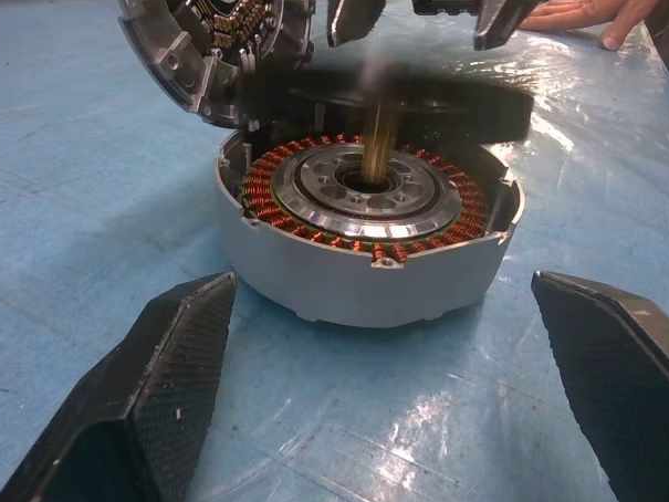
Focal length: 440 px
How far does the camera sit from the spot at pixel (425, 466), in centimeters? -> The spot at pixel (425, 466) sits about 9.9 cm away.
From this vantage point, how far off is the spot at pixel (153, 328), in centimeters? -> Maybe 7.1 cm.
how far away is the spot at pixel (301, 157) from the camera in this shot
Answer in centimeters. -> Roughly 14.9 cm from the viewpoint.
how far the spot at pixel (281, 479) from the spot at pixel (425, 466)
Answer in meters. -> Roughly 0.032 m in a straight line.
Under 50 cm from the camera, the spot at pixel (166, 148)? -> yes
